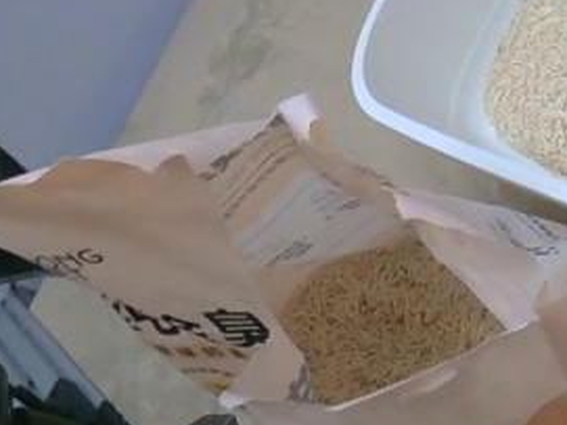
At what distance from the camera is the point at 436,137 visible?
380mm

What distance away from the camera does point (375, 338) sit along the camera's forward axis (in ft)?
0.748

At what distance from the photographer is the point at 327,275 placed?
0.223 meters

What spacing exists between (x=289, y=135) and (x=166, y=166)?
3.2 cm

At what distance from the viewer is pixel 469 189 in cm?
46.9

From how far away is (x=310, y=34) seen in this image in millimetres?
668

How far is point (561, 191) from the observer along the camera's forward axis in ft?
1.027

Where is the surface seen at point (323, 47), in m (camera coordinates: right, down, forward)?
(0.032, -0.123, 0.645)

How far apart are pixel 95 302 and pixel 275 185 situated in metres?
0.569

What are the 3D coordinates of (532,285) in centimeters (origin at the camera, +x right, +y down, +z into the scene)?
(6.2, 1.8, 20.0)

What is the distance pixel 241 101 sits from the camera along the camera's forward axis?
2.306 ft

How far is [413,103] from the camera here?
46.5 centimetres

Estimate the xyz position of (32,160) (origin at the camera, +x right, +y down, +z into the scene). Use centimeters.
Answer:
(-23.9, -4.7, 85.4)

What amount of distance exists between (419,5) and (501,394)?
315 millimetres

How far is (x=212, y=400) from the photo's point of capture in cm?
56.9
